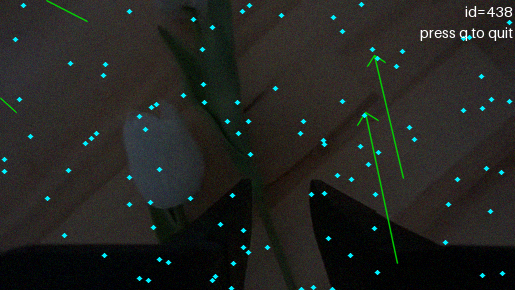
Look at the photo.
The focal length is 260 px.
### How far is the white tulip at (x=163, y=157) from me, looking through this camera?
about 0.118m

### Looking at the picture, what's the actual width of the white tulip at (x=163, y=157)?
about 0.033m

